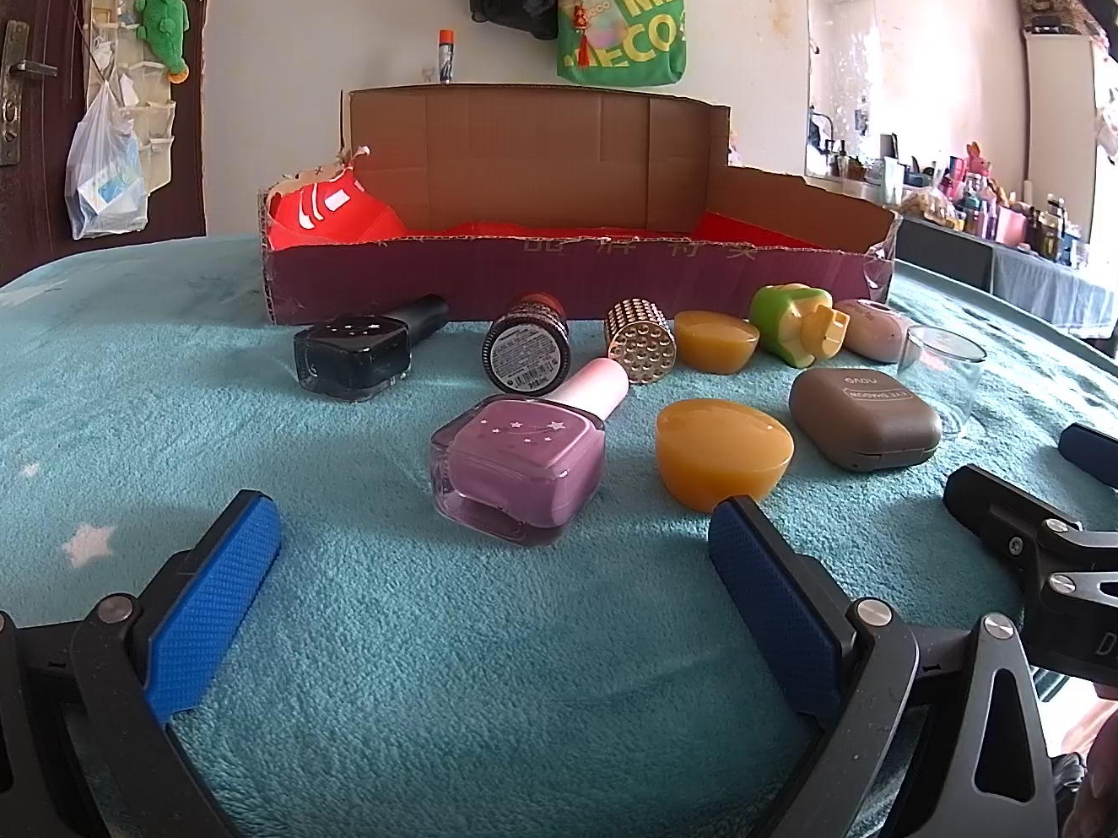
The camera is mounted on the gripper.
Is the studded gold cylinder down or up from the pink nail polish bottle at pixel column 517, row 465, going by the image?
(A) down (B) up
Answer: B
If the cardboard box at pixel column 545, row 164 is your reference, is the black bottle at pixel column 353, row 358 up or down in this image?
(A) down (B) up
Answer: A
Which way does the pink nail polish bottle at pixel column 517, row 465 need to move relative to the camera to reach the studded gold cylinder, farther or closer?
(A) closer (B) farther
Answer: B
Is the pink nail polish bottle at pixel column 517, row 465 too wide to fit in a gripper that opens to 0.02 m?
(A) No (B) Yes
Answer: B
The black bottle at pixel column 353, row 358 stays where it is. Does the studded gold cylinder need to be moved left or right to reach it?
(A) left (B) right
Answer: A
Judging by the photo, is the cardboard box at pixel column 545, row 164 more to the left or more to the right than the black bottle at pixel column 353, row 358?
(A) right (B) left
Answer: A
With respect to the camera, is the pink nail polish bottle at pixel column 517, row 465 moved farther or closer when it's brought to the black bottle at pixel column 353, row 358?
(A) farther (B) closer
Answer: A
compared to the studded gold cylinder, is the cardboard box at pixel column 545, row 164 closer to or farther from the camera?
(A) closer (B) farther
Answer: B
